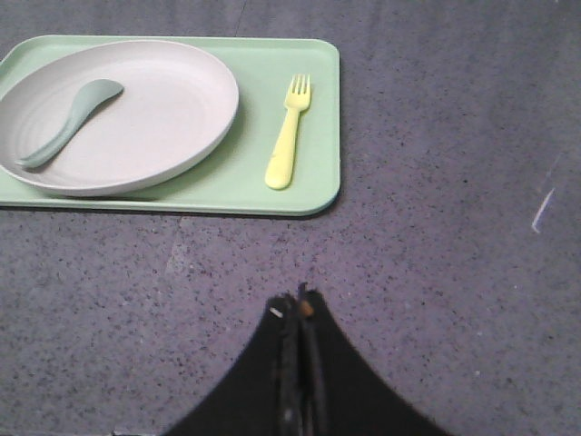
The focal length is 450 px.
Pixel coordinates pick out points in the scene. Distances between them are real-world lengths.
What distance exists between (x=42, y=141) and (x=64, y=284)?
165mm

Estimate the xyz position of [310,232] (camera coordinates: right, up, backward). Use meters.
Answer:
(0.018, -0.019, -0.352)

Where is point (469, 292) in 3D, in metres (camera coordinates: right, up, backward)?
(0.127, -0.059, -0.314)

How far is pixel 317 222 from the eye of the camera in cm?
35.8

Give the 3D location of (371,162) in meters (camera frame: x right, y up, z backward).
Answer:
(0.076, 0.041, -0.403)

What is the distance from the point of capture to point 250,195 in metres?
0.38

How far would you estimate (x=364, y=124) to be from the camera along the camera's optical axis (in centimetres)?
43.8

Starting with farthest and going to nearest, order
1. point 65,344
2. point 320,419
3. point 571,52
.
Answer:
point 571,52 > point 65,344 > point 320,419

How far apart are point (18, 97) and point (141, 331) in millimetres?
284

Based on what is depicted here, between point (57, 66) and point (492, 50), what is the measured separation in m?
0.48

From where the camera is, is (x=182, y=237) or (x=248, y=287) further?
(x=182, y=237)

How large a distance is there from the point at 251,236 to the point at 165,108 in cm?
18.8

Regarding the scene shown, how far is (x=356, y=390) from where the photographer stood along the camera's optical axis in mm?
72

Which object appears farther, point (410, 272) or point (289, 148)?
point (289, 148)

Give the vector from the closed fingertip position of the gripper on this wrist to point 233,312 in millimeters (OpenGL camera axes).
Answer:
(-40, -40, -191)

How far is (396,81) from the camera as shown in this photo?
486mm

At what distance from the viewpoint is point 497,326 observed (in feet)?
0.97

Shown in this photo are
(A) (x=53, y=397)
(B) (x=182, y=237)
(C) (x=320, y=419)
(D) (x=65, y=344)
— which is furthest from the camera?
(B) (x=182, y=237)

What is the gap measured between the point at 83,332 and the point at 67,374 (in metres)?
0.03

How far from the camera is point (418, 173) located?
0.39m

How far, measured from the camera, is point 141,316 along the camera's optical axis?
30.7 centimetres

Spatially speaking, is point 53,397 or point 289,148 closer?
point 53,397

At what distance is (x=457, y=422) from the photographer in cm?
25.8

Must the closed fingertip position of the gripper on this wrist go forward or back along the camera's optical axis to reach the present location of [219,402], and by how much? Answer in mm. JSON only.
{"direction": "back", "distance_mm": 47}

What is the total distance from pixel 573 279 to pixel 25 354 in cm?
37.4

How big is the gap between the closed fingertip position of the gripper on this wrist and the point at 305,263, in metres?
0.22

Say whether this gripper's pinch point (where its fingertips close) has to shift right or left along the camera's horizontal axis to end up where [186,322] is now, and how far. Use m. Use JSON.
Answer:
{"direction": "left", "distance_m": 0.071}
